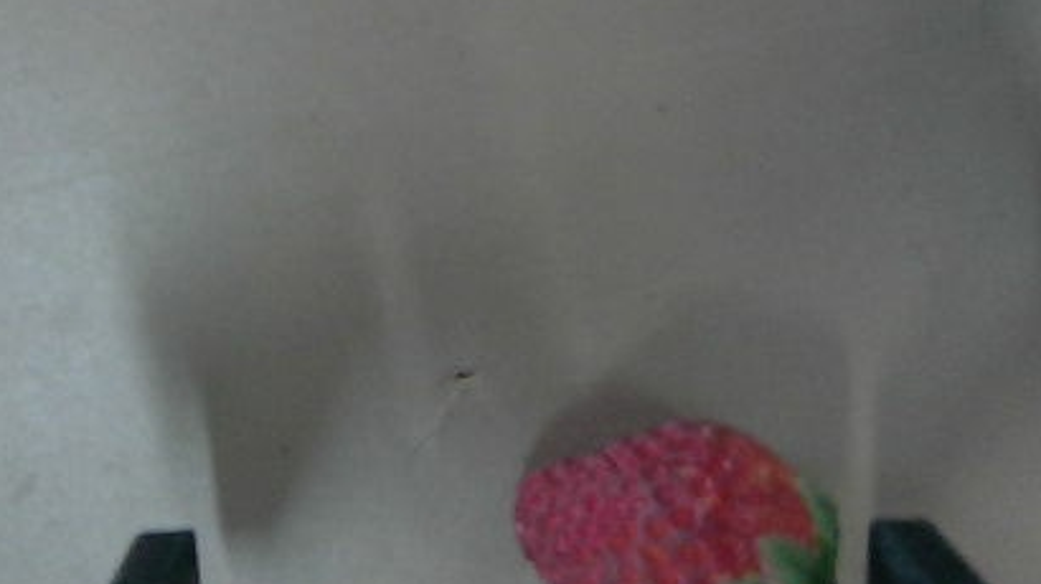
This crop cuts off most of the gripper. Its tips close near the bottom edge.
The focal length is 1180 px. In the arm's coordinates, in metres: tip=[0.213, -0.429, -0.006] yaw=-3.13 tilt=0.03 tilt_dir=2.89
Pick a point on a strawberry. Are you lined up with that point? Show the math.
Strawberry: pixel (684, 544)
Going straight down, the gripper lands at: (527, 561)
Error right in the image ~ 0.016 m
Error up in the image ~ 0.014 m
Image right, in the arm's axes = (cos(yaw), sin(yaw)) = (cos(-3.13), sin(-3.13)) = (-1.000, -0.012)
Image up, in the arm's axes = (-sin(yaw), cos(yaw)) = (0.012, -1.000)
Move = error right * image right + error up * image up = 0.016 * (-1.000, -0.012) + 0.014 * (0.012, -1.000) = (-0.016, -0.014) m
Goal = tip + move = (0.213, -0.429) + (-0.016, -0.014) = (0.197, -0.443) m
Length of the move = sqrt((-0.016)**2 + (-0.014)**2) = 0.021 m
Lined up (within 0.02 m)? 0.021 >= 0.02, so no
